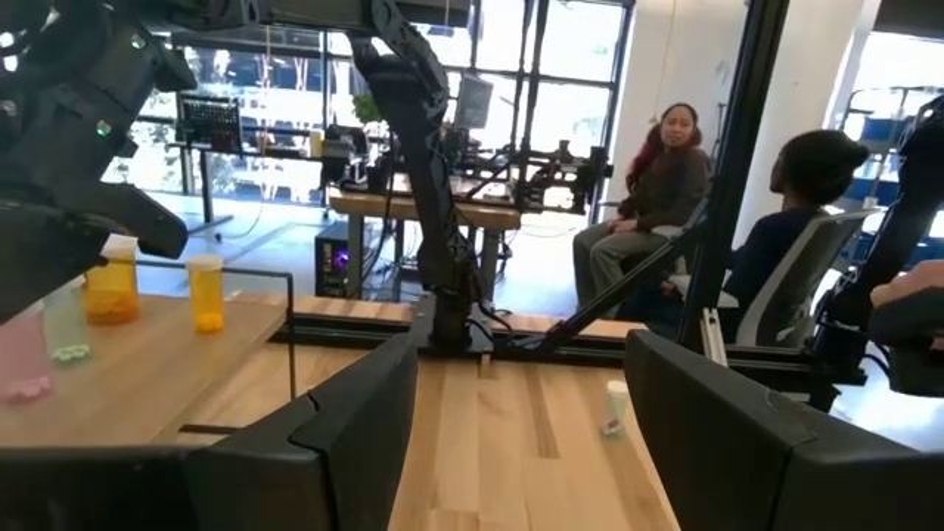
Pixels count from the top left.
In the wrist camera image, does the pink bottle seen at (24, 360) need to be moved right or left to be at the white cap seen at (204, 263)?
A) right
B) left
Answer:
A)
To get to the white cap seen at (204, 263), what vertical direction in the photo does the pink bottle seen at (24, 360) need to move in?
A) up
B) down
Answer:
A)
